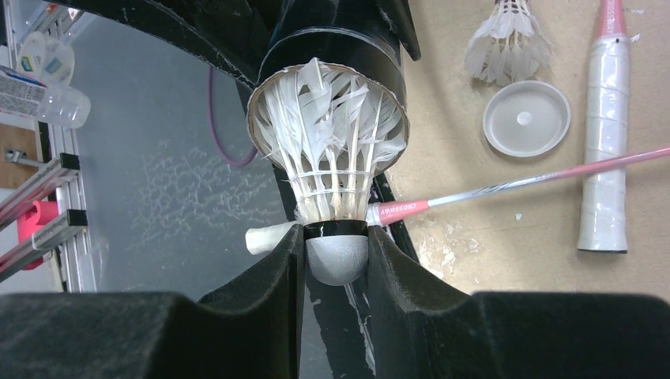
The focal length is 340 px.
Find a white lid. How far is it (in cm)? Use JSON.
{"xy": [526, 114], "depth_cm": 29.0}
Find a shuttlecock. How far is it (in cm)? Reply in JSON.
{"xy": [508, 51], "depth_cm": 27.4}
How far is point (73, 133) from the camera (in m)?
0.626
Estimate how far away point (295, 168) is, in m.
0.132
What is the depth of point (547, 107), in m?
0.288
